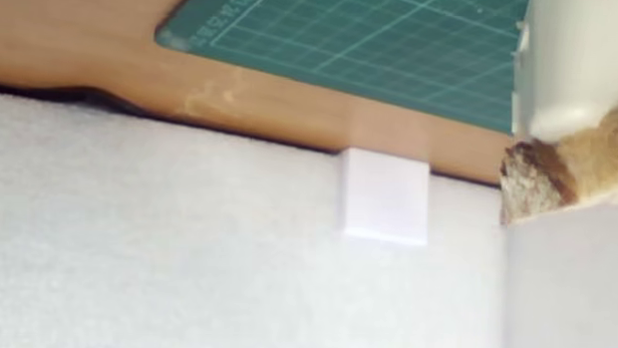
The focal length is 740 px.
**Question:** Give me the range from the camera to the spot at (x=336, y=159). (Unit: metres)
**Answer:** 0.559 metres.

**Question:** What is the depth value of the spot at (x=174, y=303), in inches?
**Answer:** 19.0 inches.

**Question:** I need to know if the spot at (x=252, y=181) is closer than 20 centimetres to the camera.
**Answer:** No.

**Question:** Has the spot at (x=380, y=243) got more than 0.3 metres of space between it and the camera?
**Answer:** Yes.

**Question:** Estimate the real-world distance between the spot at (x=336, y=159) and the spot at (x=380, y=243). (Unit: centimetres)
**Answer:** 7.3 centimetres.

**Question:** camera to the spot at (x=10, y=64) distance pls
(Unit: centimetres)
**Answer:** 43.2 centimetres.

